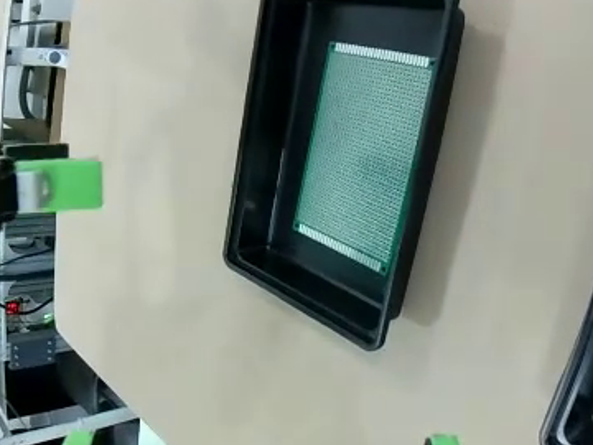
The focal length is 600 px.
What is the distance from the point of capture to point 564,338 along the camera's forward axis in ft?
0.821

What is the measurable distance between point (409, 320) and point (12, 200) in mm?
210

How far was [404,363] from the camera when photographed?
0.317 metres

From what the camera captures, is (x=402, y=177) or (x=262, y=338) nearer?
(x=402, y=177)

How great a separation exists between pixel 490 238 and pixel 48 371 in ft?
8.401

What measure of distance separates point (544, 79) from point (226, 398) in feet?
1.053

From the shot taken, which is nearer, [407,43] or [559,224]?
[559,224]

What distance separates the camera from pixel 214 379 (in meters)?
0.448

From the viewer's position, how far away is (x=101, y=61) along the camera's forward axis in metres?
0.575

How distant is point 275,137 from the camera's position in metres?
0.370

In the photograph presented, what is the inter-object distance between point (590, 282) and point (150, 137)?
382 millimetres

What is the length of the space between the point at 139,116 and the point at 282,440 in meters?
0.310

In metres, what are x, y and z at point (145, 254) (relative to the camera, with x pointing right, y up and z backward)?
(-0.135, -0.028, -0.518)

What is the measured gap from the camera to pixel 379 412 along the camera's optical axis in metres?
0.330

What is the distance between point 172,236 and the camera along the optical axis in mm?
483

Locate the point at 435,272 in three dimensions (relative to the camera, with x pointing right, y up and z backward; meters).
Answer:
(0.073, -0.025, -0.303)

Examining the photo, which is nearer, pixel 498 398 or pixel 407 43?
pixel 498 398

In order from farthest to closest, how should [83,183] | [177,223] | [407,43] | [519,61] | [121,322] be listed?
[121,322] → [177,223] → [407,43] → [519,61] → [83,183]

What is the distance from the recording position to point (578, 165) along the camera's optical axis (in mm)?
244

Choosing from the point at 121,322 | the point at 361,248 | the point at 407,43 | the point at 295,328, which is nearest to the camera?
the point at 407,43

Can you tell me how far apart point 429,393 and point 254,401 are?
0.154 meters

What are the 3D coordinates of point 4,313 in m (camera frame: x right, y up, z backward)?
(-0.859, -0.257, -1.572)

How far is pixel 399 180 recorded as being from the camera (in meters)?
0.314
